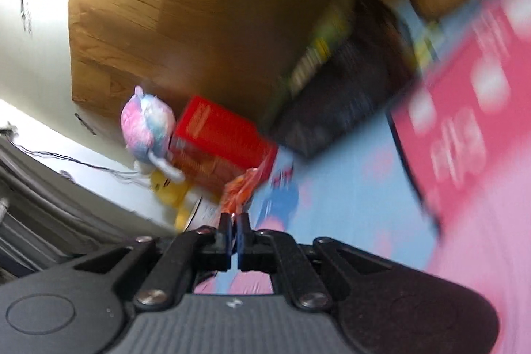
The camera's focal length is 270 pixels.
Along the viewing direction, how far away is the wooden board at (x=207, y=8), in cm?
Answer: About 40.0 centimetres.
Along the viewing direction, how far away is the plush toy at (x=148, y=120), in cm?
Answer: About 55.0 centimetres.
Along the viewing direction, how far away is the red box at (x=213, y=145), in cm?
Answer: About 50.2 centimetres.
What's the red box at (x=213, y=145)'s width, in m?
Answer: About 0.196 metres.
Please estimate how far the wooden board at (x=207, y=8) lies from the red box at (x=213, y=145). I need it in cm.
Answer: About 24.5 centimetres.
